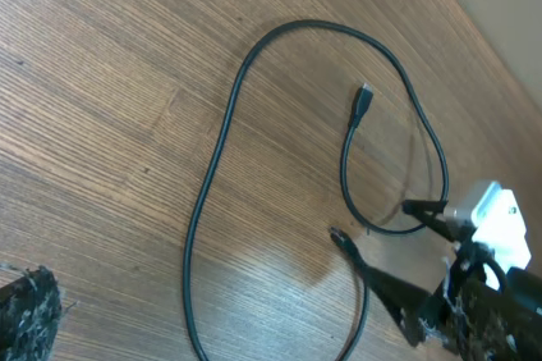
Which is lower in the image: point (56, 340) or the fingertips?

point (56, 340)

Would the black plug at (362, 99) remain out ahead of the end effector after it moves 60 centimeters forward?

no

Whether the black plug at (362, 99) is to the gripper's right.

yes

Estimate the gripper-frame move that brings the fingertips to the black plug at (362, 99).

right: 9.7 centimeters, then down: 6.1 centimeters, then forward: 31.3 centimeters

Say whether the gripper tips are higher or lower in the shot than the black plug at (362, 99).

lower

